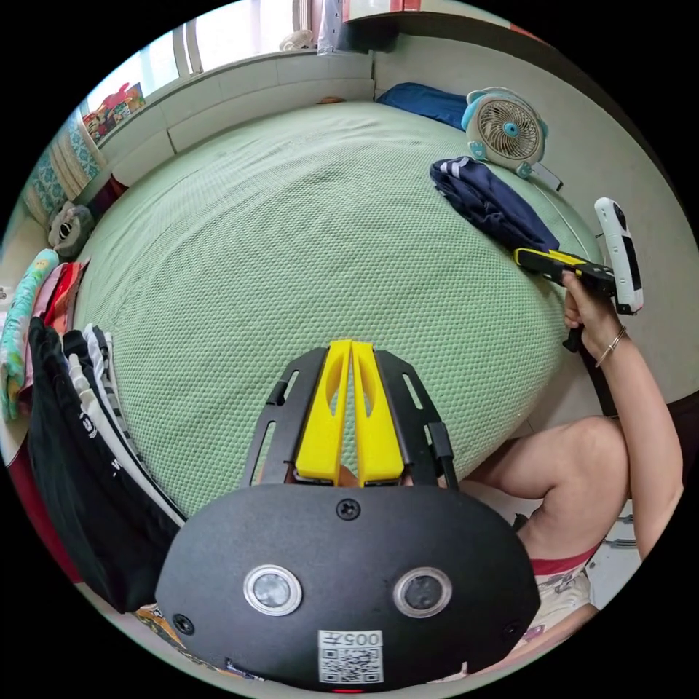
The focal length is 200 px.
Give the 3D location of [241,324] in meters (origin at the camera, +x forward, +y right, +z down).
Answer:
(0.250, -0.150, -0.042)

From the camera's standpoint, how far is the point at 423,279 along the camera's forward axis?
0.275m

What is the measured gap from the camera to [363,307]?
261 millimetres

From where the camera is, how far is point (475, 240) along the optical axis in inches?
11.82

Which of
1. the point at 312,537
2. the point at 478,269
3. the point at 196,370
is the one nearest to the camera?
the point at 312,537

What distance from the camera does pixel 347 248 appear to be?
28.4 cm

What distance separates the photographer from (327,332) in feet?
0.820

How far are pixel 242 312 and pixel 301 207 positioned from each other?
0.230m

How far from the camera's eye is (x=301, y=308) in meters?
0.258

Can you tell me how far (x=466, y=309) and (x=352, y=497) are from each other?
291mm

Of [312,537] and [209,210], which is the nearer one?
[312,537]

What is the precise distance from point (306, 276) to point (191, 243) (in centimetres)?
27.2

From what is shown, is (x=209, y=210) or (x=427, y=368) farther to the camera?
(x=209, y=210)

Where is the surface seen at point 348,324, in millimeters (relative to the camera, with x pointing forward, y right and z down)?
(254, -6, -39)

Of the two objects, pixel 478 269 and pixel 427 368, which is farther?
pixel 478 269

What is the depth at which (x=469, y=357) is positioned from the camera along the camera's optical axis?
0.248 m

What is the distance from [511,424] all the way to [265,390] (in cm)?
34.9

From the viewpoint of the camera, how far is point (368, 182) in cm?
33.8

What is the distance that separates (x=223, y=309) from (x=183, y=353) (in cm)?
8.8

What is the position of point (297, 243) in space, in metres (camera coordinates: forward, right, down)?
(0.286, -0.087, -0.176)

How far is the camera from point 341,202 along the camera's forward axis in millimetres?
318

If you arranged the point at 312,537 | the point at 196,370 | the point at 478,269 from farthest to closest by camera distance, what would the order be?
the point at 478,269 → the point at 196,370 → the point at 312,537

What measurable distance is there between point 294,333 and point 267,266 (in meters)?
0.122
